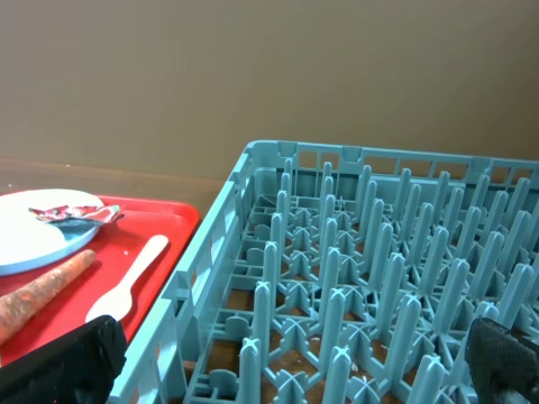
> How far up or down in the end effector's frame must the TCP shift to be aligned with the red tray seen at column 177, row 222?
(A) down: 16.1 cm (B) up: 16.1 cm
(A)
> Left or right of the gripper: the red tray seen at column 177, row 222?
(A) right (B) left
(B)
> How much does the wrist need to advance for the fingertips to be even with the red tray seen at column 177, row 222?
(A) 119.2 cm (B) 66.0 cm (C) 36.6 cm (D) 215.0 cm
(C)
